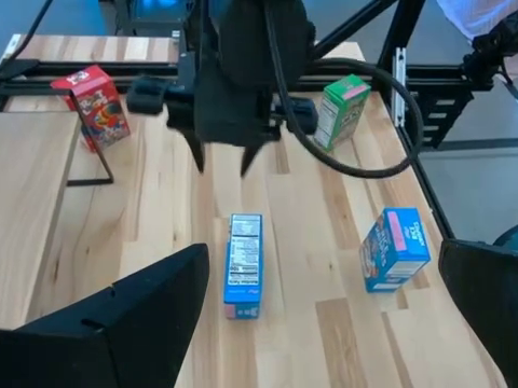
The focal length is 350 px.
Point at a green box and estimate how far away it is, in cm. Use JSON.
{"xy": [346, 93], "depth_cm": 57.4}
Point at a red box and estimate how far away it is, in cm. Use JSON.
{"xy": [90, 82], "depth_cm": 50.5}
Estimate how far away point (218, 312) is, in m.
0.47
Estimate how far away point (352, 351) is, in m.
0.46
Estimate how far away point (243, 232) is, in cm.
46.4
